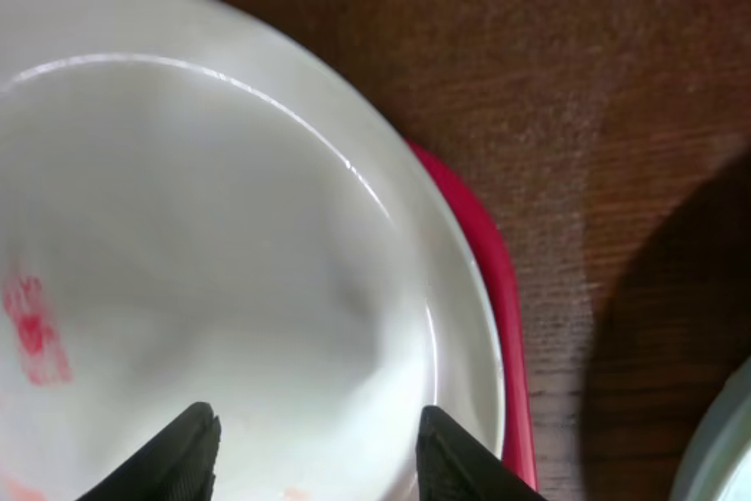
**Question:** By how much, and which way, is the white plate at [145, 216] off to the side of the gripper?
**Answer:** Left: 4.5 cm

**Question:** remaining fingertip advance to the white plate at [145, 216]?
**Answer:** 4.5 cm

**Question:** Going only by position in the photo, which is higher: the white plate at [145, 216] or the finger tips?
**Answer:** The white plate at [145, 216]

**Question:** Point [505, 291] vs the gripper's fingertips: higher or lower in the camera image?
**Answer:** Higher

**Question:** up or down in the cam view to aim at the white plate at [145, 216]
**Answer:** Up

